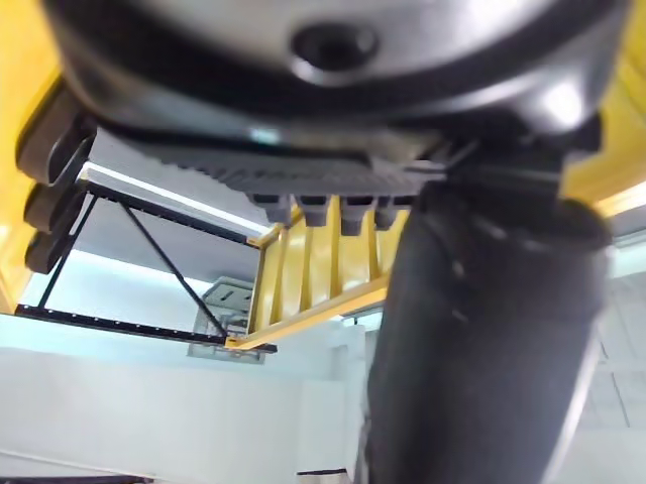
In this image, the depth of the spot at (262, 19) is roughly 0.037 metres.
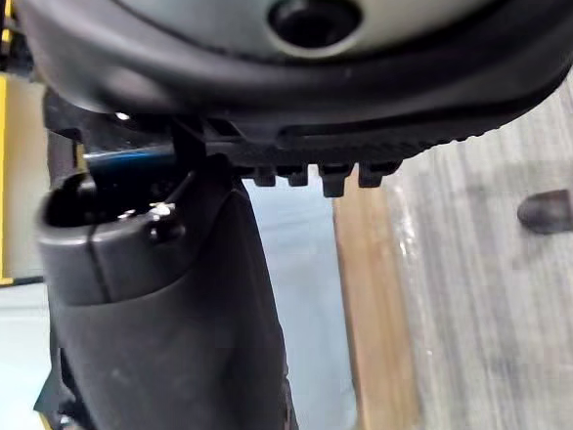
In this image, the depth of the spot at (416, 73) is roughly 0.053 metres.
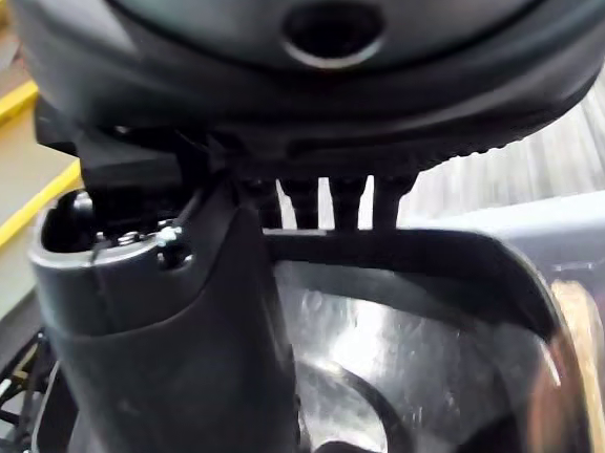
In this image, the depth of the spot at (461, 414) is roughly 0.112 metres.
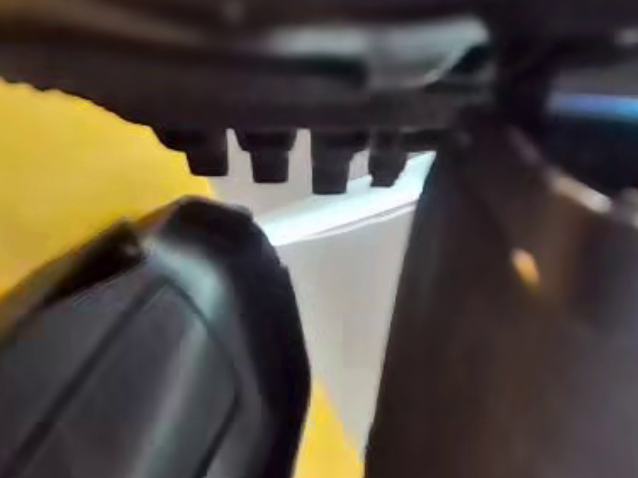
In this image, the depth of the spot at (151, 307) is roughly 0.112 metres.
